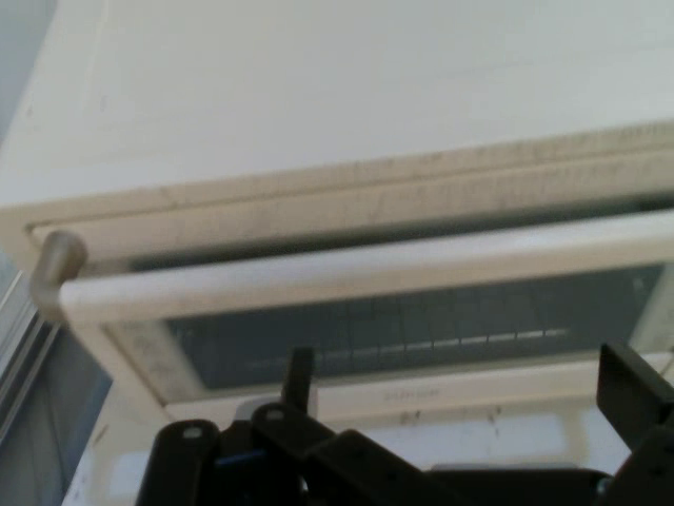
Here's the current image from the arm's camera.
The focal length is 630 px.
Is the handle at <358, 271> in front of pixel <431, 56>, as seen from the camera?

yep

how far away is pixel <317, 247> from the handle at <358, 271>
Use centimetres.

5.4 cm

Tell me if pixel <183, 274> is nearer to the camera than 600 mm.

yep

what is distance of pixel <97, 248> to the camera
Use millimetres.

358 mm

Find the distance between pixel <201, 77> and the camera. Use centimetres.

37.9 cm

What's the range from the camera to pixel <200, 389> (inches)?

19.2 in

